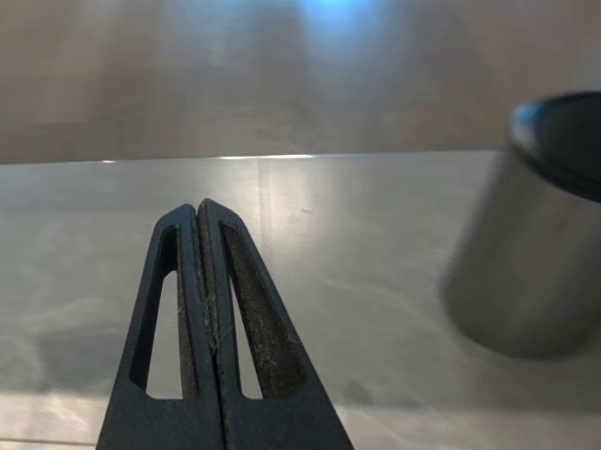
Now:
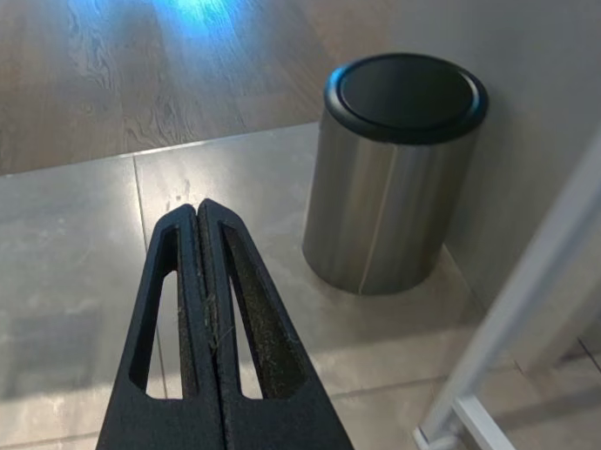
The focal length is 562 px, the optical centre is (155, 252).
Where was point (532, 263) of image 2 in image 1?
out of view
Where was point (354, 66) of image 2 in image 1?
[555, 101]
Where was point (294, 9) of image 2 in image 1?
[455, 20]
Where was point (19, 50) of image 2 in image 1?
[152, 31]
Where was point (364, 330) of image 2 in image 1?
[502, 395]
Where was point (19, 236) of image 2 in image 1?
[134, 226]
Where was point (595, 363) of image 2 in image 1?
out of view
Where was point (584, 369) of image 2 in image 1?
out of view
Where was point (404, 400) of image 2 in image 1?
out of view
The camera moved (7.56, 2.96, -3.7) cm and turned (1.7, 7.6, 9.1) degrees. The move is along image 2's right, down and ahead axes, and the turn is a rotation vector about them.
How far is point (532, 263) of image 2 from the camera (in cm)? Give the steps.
Same point in image 1: out of view, so can't triangulate
Depth ≈ 45.5 cm
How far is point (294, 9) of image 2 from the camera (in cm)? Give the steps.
Same point in image 1: (455, 20)
Lens distortion: small
Corrected for the turn = (455, 20) rotated by (-1.7, -7.6, -9.1) degrees = (327, 15)
Parallax in x = 327 − 294 = 33 px
Pixels from centre = 327 − 155 = 172 px
Depth = (focal length × move right − pixels from centre × move ahead) ÷ parallax = (562 × 7.56 − 172 × (-3.7)) ÷ 33 = (4248.72 − (-636.4)) ÷ 33 = 4885.12 ÷ 33 = 148.0 cm
